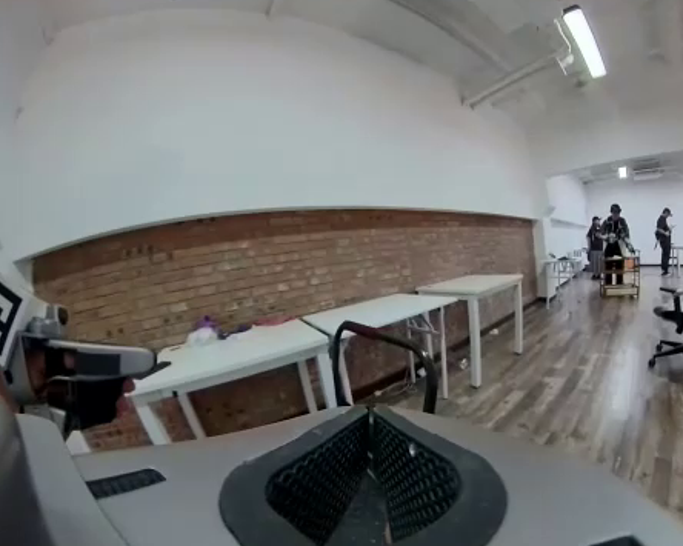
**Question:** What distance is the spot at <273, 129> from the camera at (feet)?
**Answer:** approx. 4.3 ft

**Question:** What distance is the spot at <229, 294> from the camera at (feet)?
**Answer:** approx. 4.3 ft

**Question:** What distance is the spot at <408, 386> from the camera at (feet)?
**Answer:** approx. 5.4 ft

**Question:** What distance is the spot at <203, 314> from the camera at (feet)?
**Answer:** approx. 4.1 ft

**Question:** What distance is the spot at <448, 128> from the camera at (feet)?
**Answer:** approx. 6.5 ft

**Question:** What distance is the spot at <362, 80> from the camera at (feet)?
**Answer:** approx. 5.2 ft

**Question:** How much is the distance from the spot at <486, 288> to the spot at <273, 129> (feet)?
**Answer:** approx. 5.6 ft

